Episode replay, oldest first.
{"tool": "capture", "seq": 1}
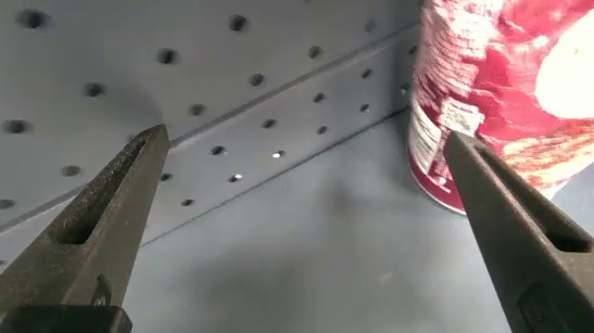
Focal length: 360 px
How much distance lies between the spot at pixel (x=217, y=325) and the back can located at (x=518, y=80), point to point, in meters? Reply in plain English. Straight-line distance, the spot at pixel (x=217, y=325) to the back can located at (x=518, y=80): 0.146 metres.
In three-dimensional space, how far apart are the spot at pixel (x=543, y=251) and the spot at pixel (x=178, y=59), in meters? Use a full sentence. The spot at pixel (x=543, y=251) and the spot at pixel (x=178, y=59) are 0.116 metres apart.
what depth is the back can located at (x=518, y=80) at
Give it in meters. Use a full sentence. The back can located at (x=518, y=80) is at a depth of 0.109 metres.
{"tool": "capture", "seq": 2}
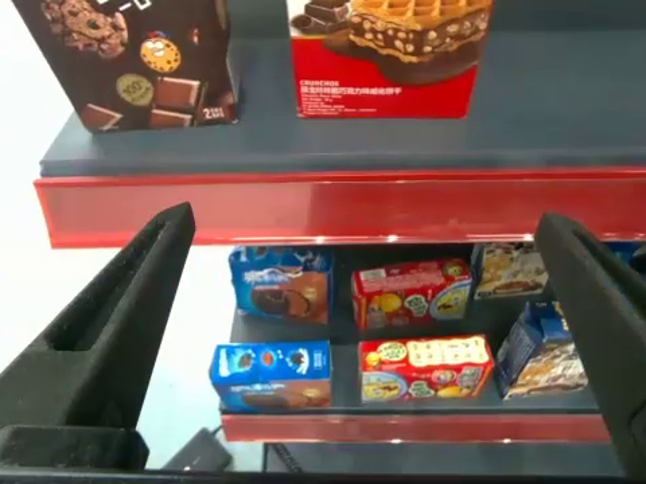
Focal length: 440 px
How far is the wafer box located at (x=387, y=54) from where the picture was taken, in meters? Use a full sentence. The depth at the wafer box located at (x=387, y=54) is 0.225 metres.
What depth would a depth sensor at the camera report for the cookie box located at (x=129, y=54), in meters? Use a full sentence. Along the camera's viewing axis, the cookie box located at (x=129, y=54) is 0.226 metres out.
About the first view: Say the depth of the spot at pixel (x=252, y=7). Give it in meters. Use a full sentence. The camera sees the spot at pixel (x=252, y=7) at a depth of 0.117 metres.
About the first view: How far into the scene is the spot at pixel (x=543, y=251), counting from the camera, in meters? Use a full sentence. The estimated depth of the spot at pixel (x=543, y=251) from the camera is 0.083 metres.
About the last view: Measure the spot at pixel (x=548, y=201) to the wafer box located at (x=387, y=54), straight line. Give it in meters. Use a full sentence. The vector from the spot at pixel (x=548, y=201) to the wafer box located at (x=387, y=54) has a length of 0.115 metres.
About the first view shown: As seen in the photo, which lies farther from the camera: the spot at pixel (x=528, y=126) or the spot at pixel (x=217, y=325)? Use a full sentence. Depth comparison of the spot at pixel (x=528, y=126) and the spot at pixel (x=217, y=325): the farther is the spot at pixel (x=217, y=325).
